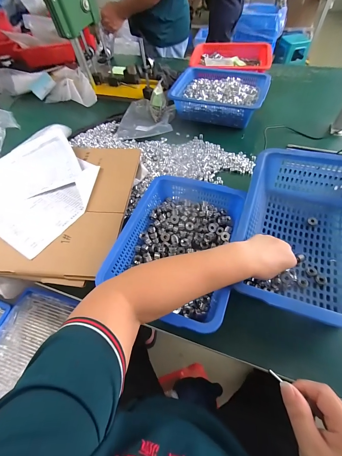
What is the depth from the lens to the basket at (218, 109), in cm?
81.5
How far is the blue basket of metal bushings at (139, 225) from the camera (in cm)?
48.0
